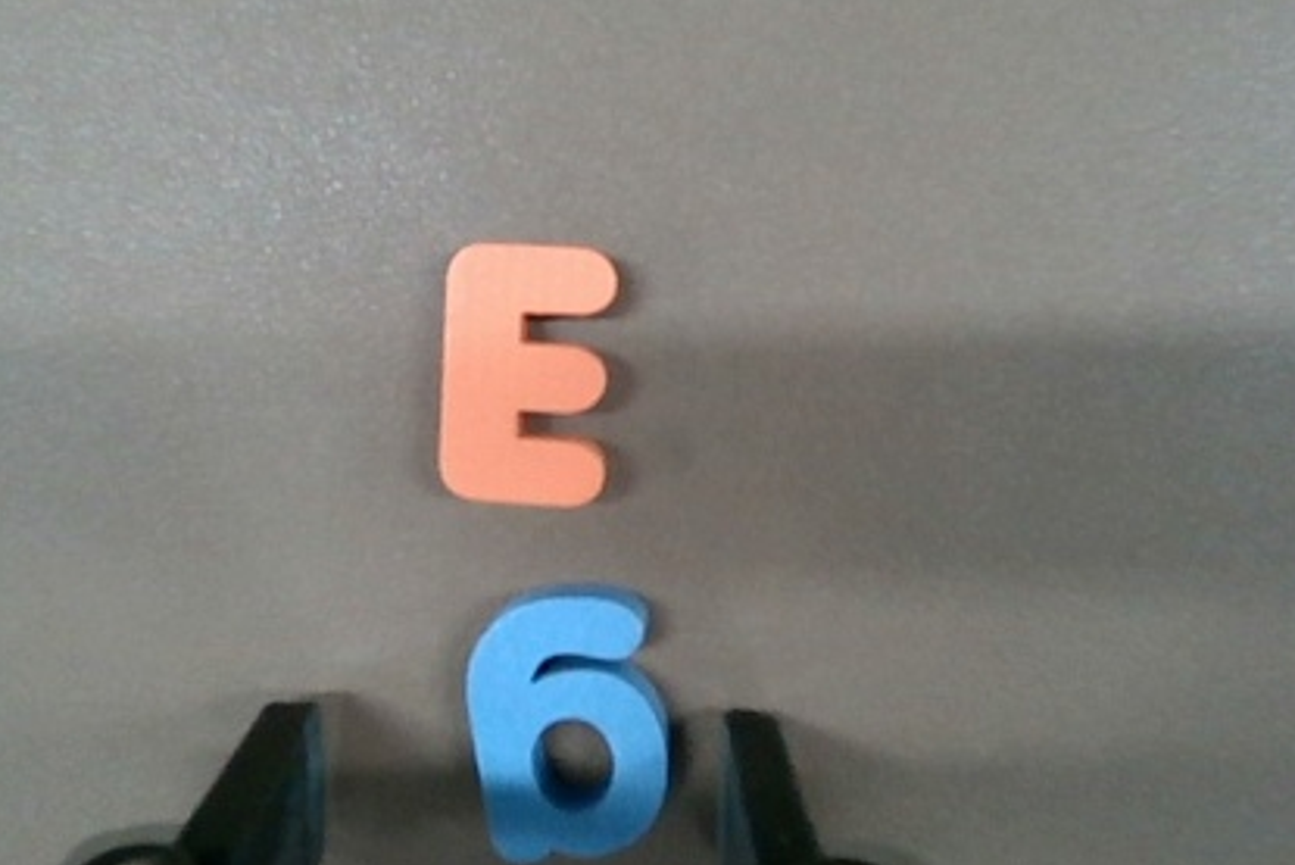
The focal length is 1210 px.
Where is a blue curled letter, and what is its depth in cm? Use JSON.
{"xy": [550, 663], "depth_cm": 15.2}
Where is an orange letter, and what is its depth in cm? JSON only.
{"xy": [500, 373], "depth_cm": 14.8}
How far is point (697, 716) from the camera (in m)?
0.156
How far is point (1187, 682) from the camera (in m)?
0.151
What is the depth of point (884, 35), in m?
0.150
